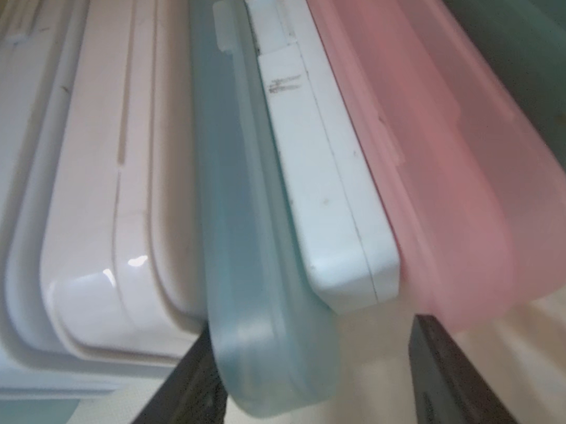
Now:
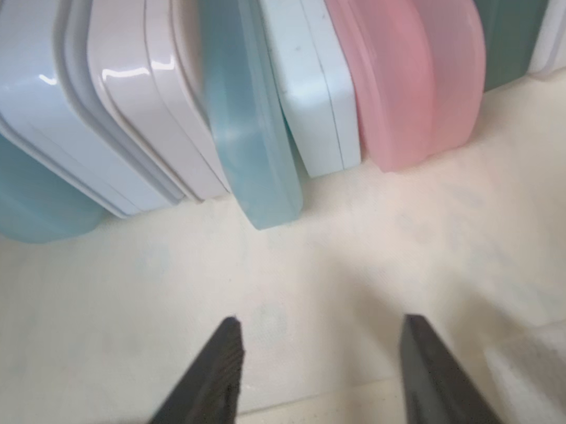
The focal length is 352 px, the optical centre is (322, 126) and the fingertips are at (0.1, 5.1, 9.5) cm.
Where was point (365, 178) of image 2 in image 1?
[398, 308]
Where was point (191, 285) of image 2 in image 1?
out of view
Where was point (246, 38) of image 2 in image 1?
[256, 198]
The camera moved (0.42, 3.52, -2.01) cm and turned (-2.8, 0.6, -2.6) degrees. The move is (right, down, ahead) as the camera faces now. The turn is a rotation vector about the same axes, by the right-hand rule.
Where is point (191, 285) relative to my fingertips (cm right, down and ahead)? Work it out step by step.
Same point in image 1: out of view, so can't triangulate
Estimated depth ≈ 15.2 cm
Right of the camera ≈ -5.7 cm
Down from the camera ≈ 6.4 cm
From the fingertips = (right, down, depth) − fingertips = (-5.7, 6.4, 15.2) − (0.1, 5.1, 9.5) = (-5.8, 1.3, 5.7) cm
Between the fingers? no
